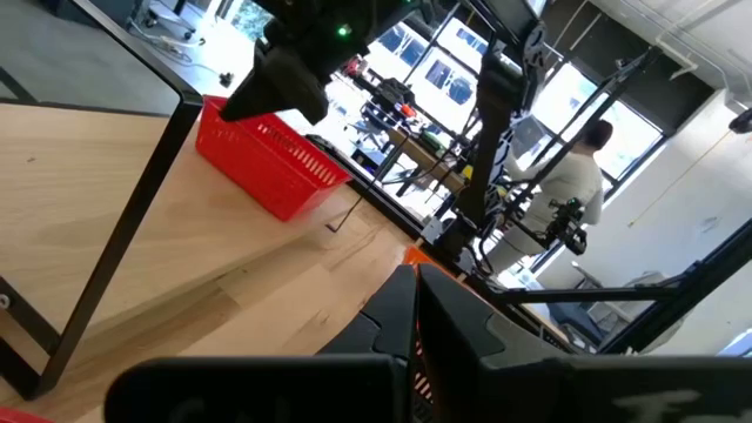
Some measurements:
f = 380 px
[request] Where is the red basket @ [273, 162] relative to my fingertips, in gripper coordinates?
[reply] Go 0.123 metres to the left, 0.029 metres down and 0.296 metres forward.
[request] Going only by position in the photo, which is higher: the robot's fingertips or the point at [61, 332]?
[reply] The robot's fingertips are higher in the photo.
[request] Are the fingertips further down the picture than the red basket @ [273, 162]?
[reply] Yes.
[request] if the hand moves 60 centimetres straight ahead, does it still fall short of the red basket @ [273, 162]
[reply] no
